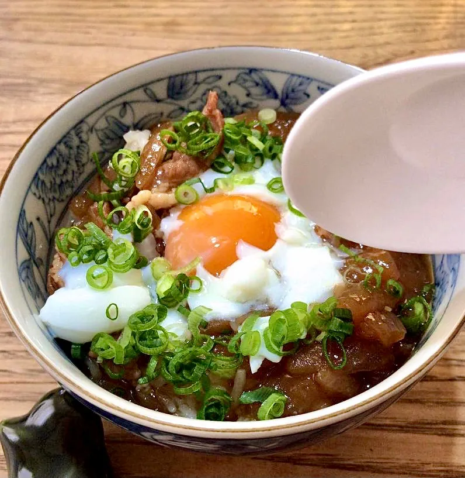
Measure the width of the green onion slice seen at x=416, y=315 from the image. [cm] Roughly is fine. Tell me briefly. Approximately 1 centimeter.
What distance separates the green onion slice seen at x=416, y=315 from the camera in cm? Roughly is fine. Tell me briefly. Maybe 22 centimeters.
